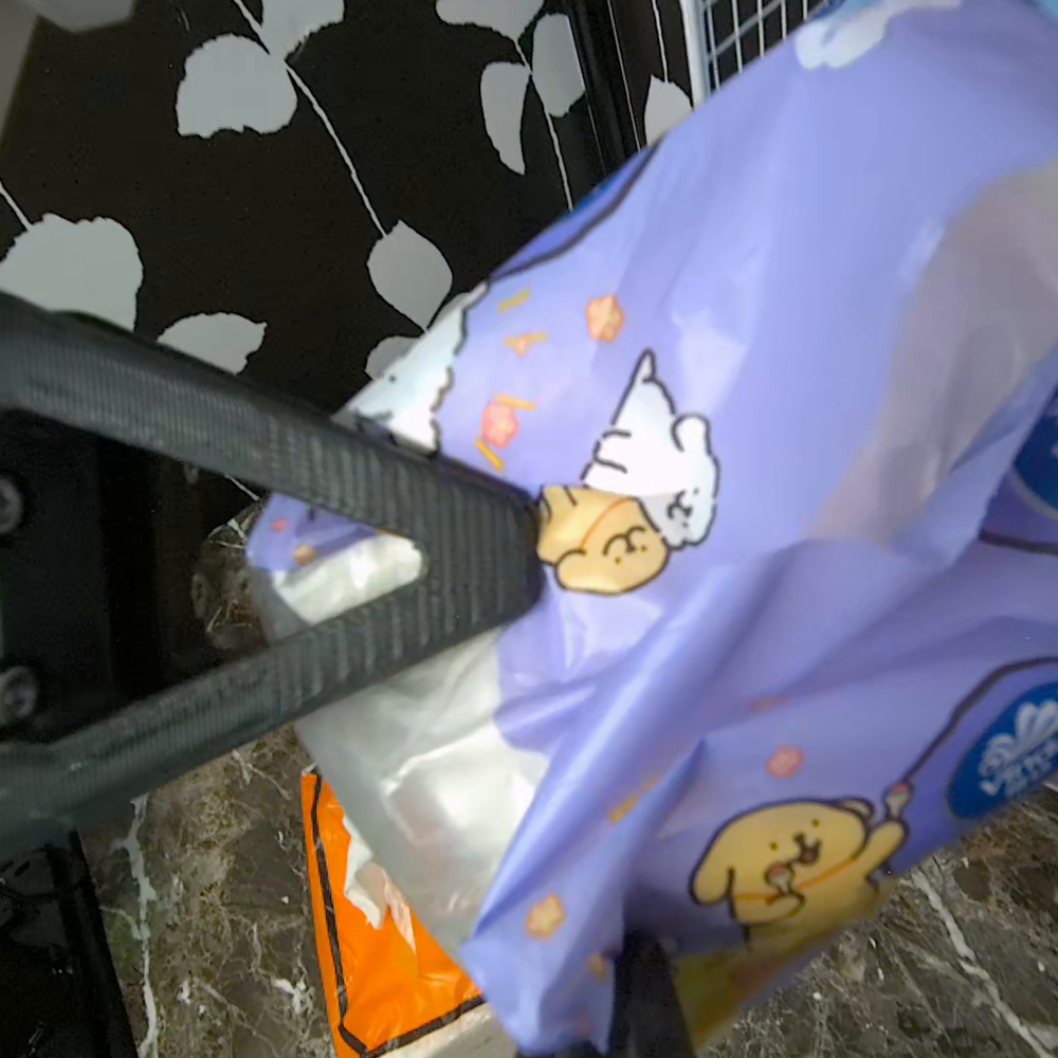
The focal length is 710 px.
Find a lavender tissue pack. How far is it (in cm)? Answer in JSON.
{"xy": [890, 382], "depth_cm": 7.5}
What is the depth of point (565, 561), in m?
0.092
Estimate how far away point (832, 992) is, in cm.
32.2
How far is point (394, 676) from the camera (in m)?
0.096
